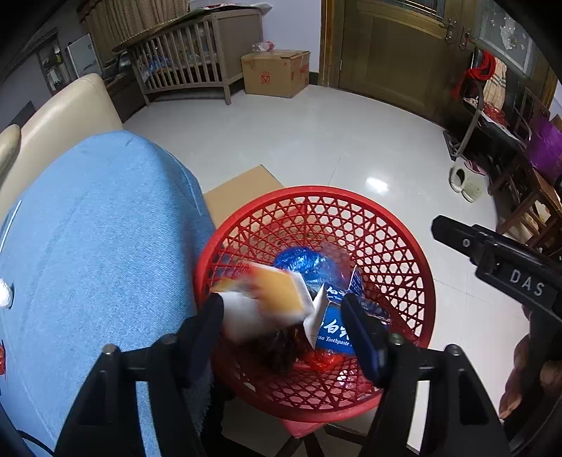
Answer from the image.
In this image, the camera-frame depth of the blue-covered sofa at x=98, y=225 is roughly 6.7 in.
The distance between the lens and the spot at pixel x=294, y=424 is 8.7 in.
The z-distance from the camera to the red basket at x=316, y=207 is 10.5 in.
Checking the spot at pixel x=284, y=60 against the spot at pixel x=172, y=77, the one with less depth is the spot at pixel x=284, y=60.
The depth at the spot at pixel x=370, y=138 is 47.2 in.
